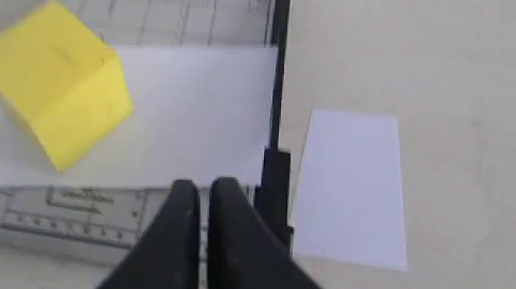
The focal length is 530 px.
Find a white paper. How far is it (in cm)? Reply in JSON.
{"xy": [348, 212], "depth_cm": 35.6}
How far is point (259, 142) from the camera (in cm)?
34.0
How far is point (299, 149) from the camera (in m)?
0.383
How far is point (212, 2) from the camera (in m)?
0.413
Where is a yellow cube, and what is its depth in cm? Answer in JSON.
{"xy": [51, 70], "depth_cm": 30.5}
